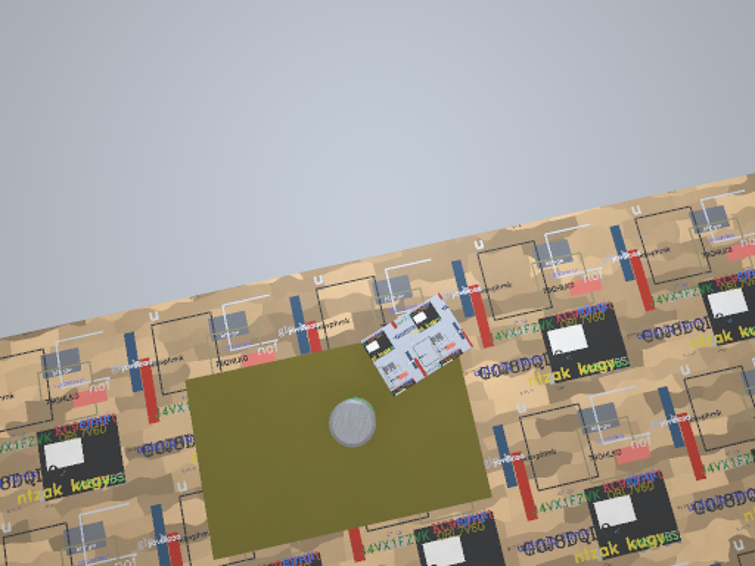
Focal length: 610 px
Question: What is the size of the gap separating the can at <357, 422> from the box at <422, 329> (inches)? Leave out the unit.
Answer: 1.2

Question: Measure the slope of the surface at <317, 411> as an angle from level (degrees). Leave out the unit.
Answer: 0

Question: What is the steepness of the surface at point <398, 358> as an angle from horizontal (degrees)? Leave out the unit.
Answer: 0

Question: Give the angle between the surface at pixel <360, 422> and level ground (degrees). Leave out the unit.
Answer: 0

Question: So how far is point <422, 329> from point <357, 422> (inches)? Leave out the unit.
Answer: 7.3

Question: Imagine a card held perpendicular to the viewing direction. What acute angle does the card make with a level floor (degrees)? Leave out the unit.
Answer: 10

